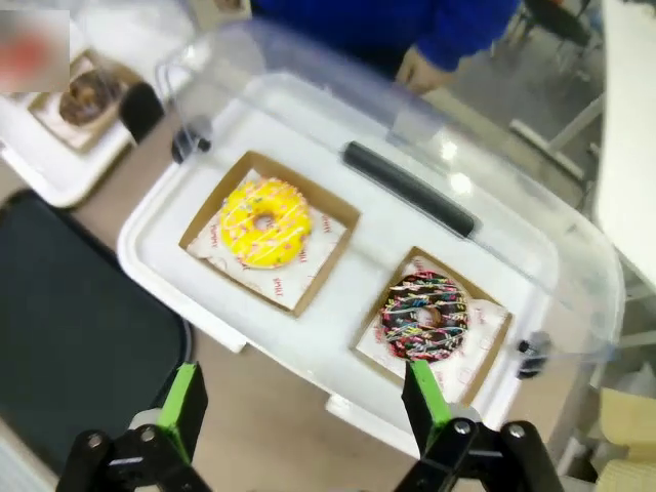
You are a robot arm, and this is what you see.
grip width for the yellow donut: 8.9 cm.
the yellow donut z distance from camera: 35.8 cm.
